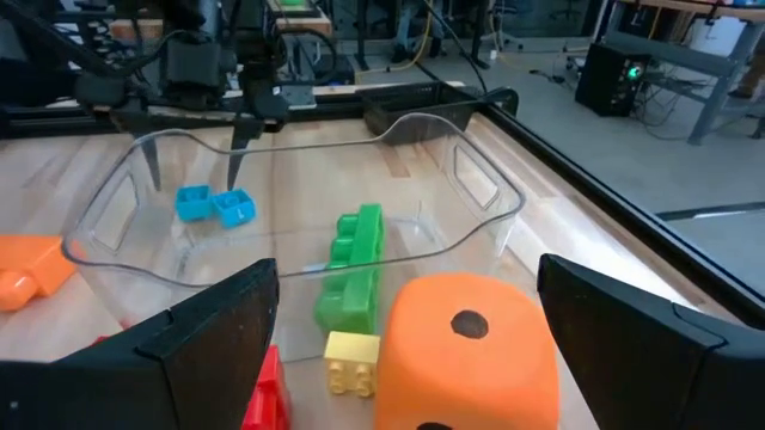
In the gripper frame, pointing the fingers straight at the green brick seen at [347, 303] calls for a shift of 3 cm left and 9 cm down.
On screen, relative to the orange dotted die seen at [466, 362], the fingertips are higher.
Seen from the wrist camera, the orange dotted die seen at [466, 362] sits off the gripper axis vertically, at 6 cm down.
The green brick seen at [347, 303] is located 15 cm from the end effector's fingertips.
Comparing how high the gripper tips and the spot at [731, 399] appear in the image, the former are higher.
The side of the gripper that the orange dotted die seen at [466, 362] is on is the right.
